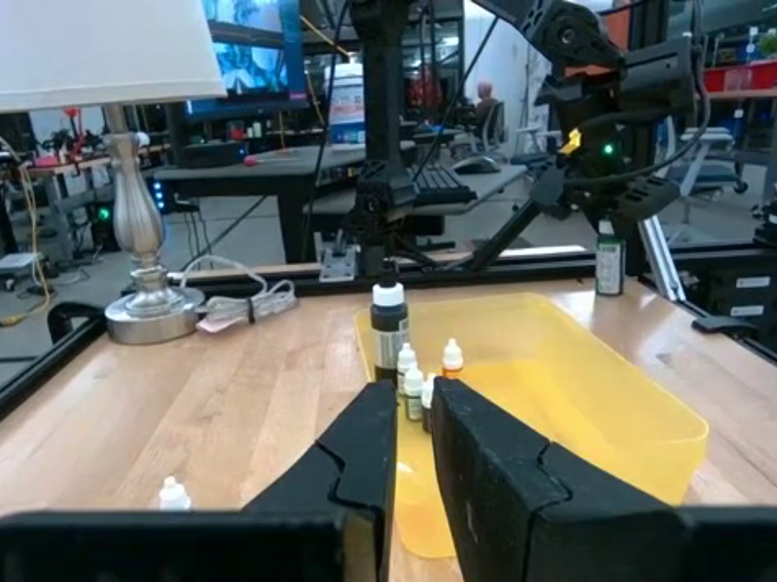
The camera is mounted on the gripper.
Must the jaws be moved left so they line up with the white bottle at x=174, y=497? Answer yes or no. yes
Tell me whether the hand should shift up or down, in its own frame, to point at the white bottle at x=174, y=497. down
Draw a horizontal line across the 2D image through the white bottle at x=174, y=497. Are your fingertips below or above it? above
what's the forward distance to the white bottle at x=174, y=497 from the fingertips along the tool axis 172 mm
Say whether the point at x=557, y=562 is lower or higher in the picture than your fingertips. lower
